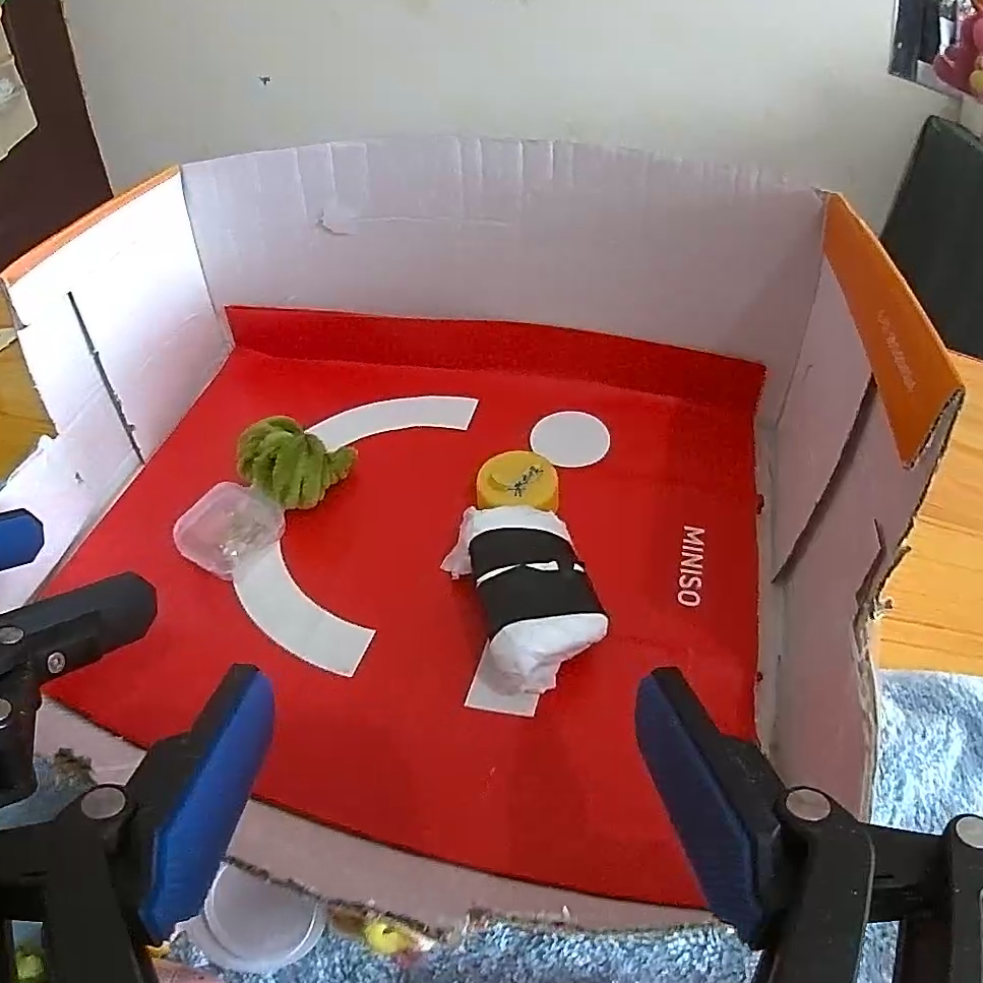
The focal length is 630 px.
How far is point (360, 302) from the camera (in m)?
0.270
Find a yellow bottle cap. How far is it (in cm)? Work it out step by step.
Pixel: (514, 477)
Endpoints: (477, 478), (558, 482)
Span in pixels = √((558 - 477)² + (482 - 478)²) = 81 px
Actual span ≈ 2.8 cm
Depth = focal length · actual span / span in pixels = 630 · 2.8 / 81 = 21.8 cm
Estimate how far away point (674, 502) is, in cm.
21.9
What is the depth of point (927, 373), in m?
0.097
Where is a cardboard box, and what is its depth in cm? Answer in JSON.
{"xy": [700, 256], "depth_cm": 20.5}
